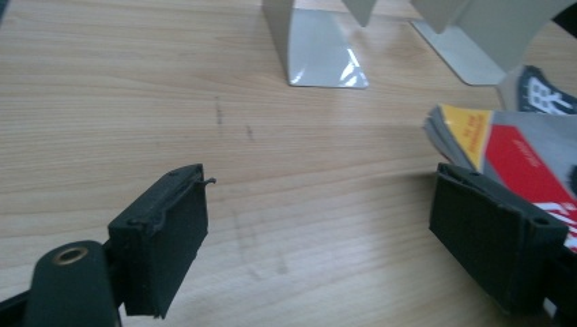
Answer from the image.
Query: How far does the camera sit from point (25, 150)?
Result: 17.3cm.
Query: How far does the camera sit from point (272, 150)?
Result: 21.7cm.
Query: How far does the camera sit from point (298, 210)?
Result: 19.3cm.
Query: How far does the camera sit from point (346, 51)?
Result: 31.7cm.
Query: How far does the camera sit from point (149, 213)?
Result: 6.6cm.
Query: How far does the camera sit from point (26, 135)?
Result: 17.9cm.
